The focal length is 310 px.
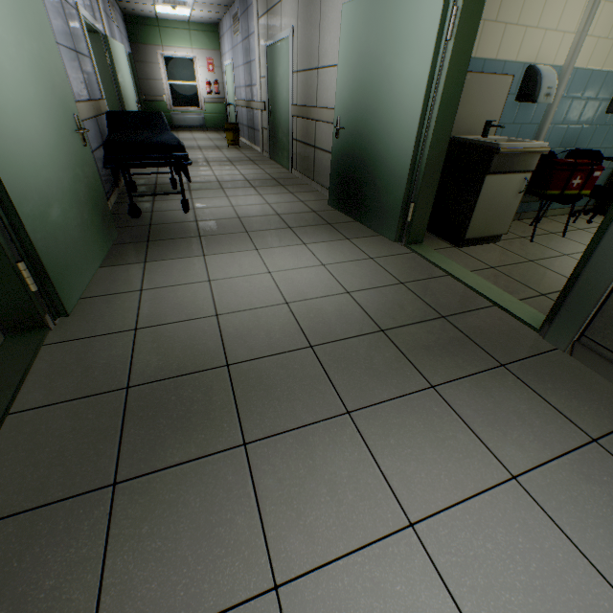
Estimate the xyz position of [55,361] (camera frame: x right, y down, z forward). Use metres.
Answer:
(-1.39, 0.30, 1.70)

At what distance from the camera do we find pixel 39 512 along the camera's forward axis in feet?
3.57

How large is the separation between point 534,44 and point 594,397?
3.27 metres

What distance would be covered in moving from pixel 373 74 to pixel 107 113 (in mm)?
3636

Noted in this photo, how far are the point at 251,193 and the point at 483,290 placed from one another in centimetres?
360

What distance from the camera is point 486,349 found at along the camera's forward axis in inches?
74.8

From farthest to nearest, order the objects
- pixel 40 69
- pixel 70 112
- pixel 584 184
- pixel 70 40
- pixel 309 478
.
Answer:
pixel 70 40 > pixel 584 184 > pixel 70 112 > pixel 40 69 > pixel 309 478

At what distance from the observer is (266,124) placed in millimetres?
7266

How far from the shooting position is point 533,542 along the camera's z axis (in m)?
1.06

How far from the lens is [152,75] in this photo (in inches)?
432

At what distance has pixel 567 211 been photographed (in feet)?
14.2

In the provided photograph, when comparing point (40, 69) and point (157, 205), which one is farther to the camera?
point (157, 205)

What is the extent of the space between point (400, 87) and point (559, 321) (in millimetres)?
2281

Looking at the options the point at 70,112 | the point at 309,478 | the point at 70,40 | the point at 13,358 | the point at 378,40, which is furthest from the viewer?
the point at 70,40

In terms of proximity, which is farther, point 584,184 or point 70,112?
point 584,184

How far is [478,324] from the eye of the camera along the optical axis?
2.11 metres

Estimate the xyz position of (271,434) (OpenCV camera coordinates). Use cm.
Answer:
(-16, 57, 137)

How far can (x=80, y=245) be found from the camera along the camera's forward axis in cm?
227

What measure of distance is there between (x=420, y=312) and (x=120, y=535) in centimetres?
200

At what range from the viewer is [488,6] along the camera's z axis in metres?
2.57

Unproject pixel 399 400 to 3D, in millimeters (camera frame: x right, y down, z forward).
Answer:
(472, 477, 1550)

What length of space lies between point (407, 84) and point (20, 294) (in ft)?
10.5

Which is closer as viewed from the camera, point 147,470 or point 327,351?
point 147,470
